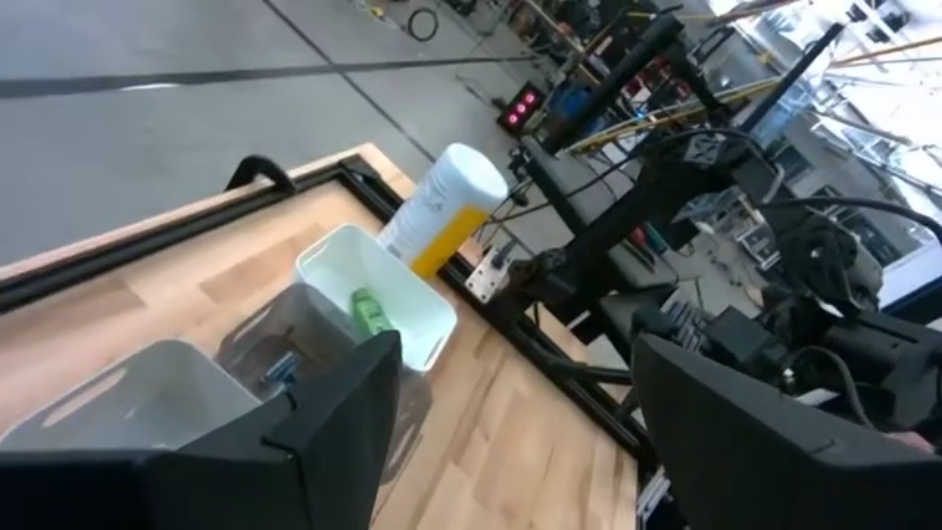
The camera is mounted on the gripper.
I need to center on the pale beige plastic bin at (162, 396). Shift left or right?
left
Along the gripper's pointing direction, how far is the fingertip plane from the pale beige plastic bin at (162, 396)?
0.258 meters
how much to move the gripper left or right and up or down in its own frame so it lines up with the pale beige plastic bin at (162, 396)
0.289 meters left, then 0.194 meters down
